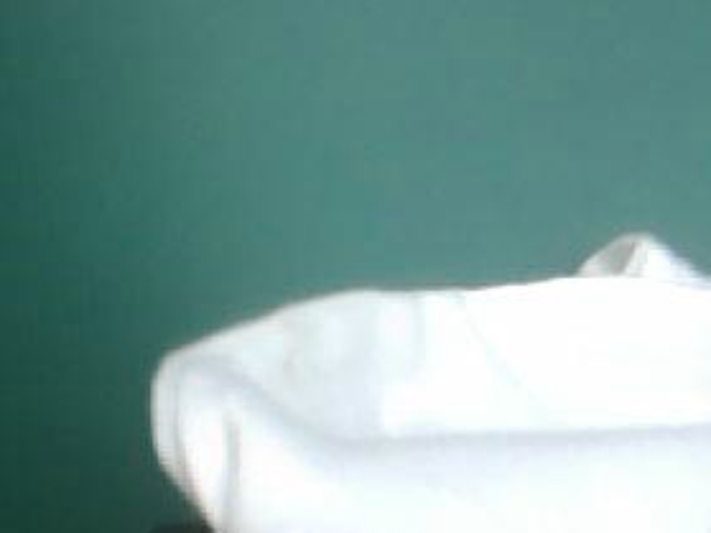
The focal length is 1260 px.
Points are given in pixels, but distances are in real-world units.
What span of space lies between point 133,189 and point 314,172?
0.040 metres

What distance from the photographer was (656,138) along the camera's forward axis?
0.277 m

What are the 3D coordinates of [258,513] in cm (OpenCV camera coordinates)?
(-0.9, 2.3, 11.4)

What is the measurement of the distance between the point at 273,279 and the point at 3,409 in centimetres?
6.5

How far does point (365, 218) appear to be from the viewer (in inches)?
10.78

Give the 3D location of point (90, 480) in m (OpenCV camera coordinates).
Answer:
(-0.056, 0.046, 0.263)

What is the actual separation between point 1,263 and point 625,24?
0.145 m

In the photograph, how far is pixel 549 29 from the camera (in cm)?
28.1

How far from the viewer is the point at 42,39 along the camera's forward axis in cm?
28.1

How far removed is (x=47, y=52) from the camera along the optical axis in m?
0.280

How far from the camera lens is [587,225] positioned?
0.898 ft

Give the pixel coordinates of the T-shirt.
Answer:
[648,501]

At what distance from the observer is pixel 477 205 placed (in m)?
0.275

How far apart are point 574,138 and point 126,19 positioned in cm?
10.2

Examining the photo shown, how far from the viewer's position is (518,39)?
281mm
